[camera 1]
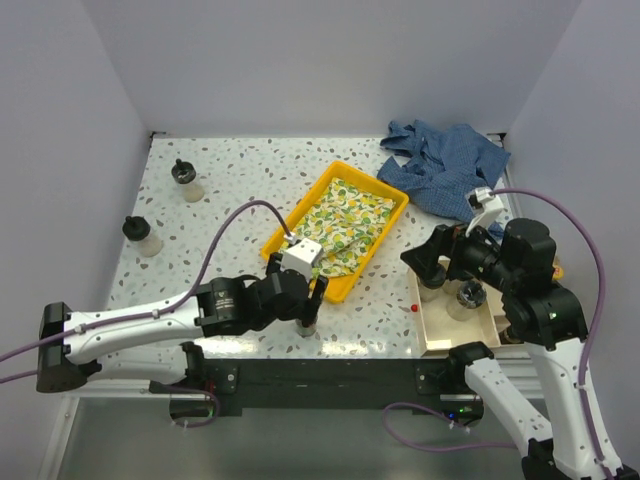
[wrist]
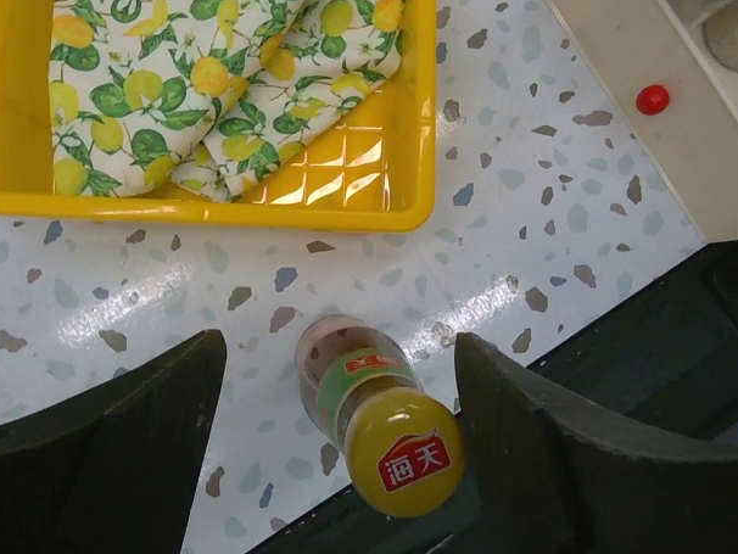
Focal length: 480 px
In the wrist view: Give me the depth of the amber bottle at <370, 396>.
13.6 centimetres.

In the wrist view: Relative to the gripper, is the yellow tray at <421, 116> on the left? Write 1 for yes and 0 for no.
0

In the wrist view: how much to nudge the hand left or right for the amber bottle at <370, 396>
Right: 1.0 centimetres.

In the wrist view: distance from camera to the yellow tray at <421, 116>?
26.6 centimetres.

